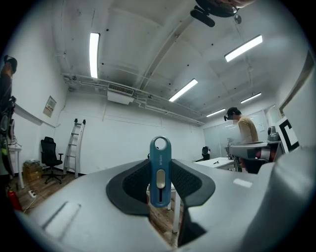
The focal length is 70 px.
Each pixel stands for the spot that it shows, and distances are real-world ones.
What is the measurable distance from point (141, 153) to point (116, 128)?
36.55 inches

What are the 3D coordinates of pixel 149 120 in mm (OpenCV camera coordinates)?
(-285, -175, 2375)

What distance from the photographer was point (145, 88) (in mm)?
2150

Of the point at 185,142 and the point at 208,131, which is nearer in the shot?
the point at 185,142

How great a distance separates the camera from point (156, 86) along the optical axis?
209.4 centimetres

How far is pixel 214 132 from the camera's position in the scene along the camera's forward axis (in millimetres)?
3515

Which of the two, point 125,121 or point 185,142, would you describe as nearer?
point 125,121

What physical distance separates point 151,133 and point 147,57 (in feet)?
6.590

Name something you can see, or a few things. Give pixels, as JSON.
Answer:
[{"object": "utility knife", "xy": [161, 170]}]

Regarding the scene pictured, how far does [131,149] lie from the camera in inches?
72.71

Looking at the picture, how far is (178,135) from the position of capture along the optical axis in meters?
2.887

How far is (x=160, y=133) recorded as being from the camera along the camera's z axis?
246.9 cm

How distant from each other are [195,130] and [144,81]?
10.839 ft

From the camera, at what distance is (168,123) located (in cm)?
278.7

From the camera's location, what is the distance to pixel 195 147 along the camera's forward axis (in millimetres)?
3285

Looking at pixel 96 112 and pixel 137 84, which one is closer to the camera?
pixel 96 112

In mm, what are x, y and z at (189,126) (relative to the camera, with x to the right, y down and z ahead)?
(1508, 23, 3460)

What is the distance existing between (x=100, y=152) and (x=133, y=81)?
1990 millimetres
